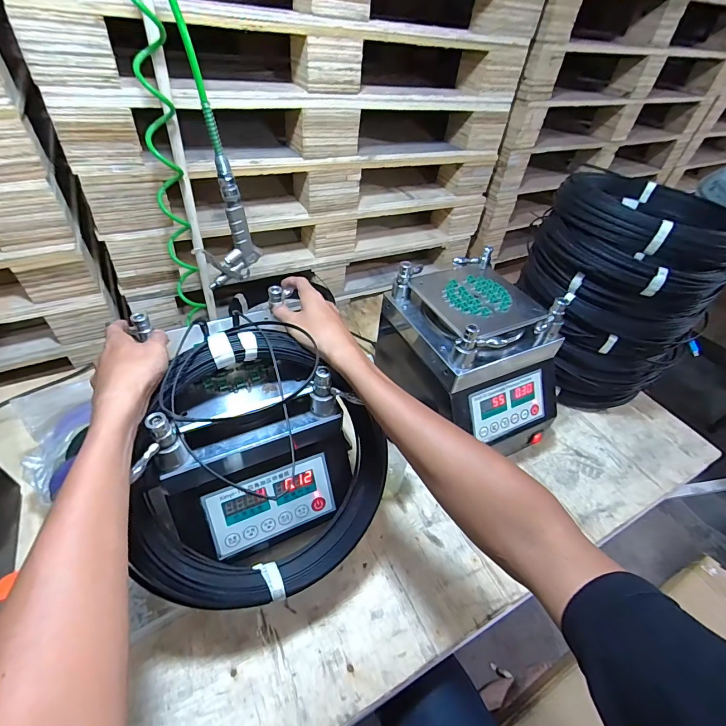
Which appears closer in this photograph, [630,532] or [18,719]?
[18,719]

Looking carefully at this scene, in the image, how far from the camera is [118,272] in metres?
0.811

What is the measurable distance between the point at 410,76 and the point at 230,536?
1540 millimetres

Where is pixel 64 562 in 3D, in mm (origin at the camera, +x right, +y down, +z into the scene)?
(-188, 126, 239)

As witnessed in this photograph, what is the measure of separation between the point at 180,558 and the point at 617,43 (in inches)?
64.51

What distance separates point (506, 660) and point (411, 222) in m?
1.366

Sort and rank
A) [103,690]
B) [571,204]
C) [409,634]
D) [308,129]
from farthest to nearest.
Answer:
[308,129] → [571,204] → [409,634] → [103,690]

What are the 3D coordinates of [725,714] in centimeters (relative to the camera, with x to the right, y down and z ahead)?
(18.0, 17.4, 18.8)

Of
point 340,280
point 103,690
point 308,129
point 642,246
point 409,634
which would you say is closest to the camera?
point 103,690

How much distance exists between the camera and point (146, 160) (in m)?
0.715

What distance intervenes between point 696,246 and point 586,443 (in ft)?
1.294

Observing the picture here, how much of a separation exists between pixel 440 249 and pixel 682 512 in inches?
58.92

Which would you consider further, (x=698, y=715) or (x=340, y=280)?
(x=340, y=280)

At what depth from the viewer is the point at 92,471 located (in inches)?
11.03

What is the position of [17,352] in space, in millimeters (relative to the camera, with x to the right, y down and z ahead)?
(-778, -24, 853)

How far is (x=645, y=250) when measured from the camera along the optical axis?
575mm

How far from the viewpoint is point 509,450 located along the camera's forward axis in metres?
0.747

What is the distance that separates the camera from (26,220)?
2.273 ft

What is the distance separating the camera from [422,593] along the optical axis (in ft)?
1.803

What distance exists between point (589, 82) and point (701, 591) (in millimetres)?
1438

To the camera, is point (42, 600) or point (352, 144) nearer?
point (42, 600)

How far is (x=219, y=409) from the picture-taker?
0.423 metres

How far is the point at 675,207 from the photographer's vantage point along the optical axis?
71.2 cm
